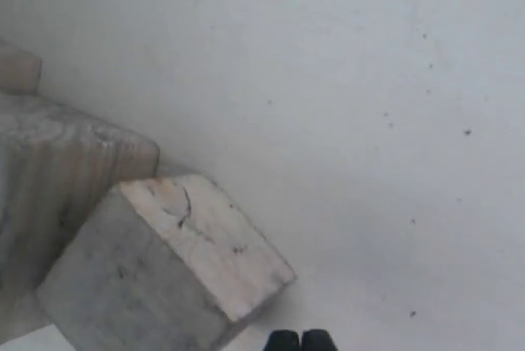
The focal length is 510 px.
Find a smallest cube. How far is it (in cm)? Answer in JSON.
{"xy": [167, 272], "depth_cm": 10.7}
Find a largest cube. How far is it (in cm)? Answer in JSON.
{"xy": [46, 160], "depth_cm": 11.0}
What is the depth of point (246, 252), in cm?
12.6
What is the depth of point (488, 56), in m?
0.113
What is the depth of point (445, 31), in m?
0.116
